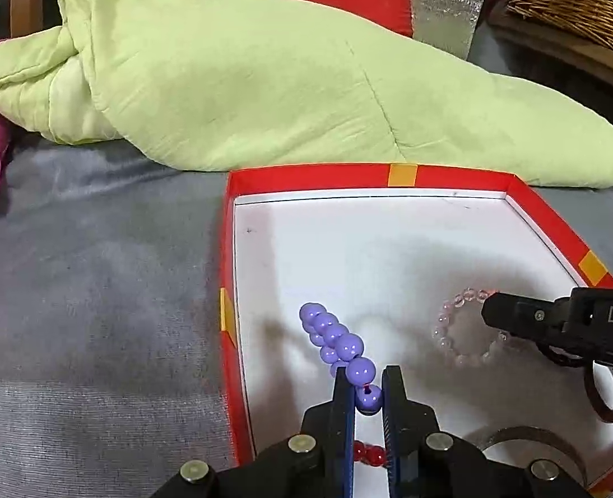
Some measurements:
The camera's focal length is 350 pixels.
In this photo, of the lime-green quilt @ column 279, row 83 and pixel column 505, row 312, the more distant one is the lime-green quilt @ column 279, row 83.
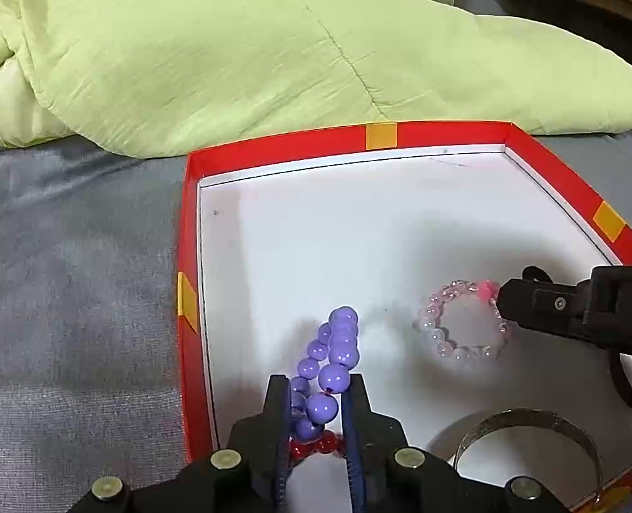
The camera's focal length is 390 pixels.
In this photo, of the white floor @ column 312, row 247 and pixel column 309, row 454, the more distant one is the white floor @ column 312, row 247.
